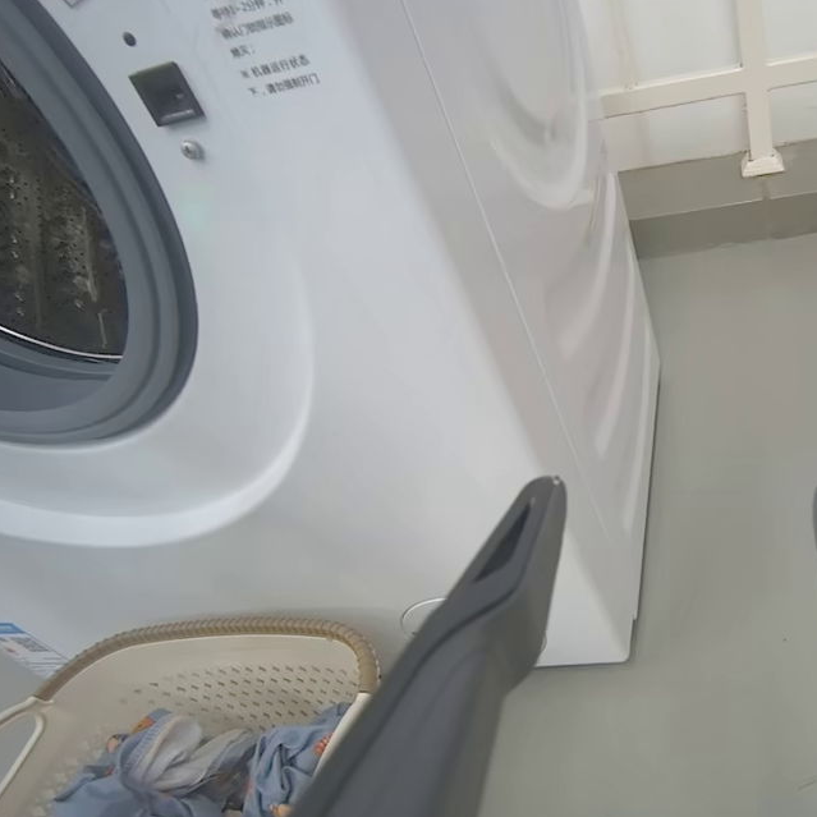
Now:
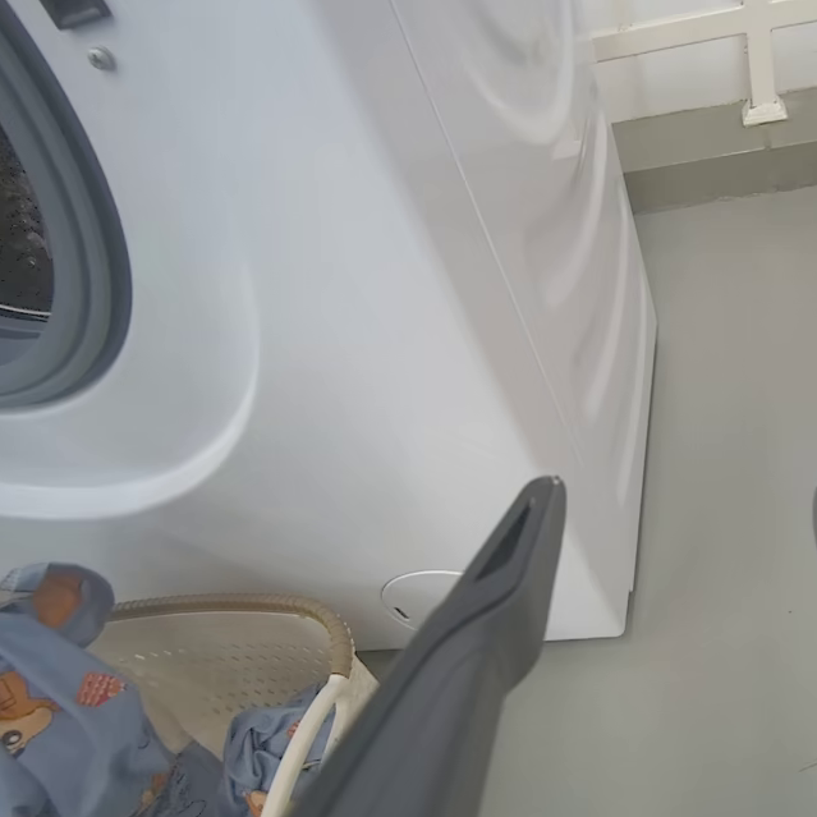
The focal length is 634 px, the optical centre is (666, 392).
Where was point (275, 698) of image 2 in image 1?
[307, 718]
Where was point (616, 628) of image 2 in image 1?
[621, 653]
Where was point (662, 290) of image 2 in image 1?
[666, 332]
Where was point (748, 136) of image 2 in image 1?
[747, 187]
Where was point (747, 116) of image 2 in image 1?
[746, 168]
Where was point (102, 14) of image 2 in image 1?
[197, 114]
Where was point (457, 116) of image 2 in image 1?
[490, 194]
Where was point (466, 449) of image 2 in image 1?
[489, 483]
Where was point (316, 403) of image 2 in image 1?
[357, 441]
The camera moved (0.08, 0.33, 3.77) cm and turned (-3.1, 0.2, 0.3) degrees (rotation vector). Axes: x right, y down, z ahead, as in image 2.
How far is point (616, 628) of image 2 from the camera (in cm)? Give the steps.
In image 1: (621, 653)
Lens distortion: small
Without the rotation = (621, 653) rotated by (3.1, -0.2, -0.3) degrees = (621, 614)
Shift in y = 614 - 628 = -14 px
Pixels from centre = 614 - 392 = 222 px
Depth = (focal length * move down - pixels from centre * move ahead) / shift = (634 * 0.33 - 222 * 3.77) / (-14) = (209.22 - 836.94) / (-14) = -627.72 / (-14) = 44.8 cm
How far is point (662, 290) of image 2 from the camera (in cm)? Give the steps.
In image 1: (666, 332)
Lens distortion: small
Without the rotation = (666, 332) rotated by (3.1, -0.2, -0.3) degrees = (663, 297)
Shift in y = 297 - 290 = 7 px, too small to triangulate
Depth by eye ≈ 82.2 cm
